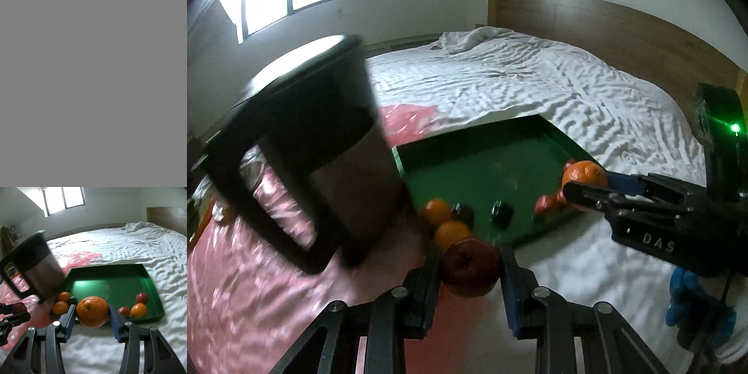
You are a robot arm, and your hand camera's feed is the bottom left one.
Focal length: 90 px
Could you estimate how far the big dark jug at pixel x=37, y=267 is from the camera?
0.211 metres
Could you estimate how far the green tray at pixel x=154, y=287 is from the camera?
0.215 metres
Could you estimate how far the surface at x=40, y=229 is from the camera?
1.612 metres
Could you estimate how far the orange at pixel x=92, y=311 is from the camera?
0.097 metres
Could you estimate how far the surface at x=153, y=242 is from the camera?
0.548 metres
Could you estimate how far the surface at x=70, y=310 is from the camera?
0.100 metres
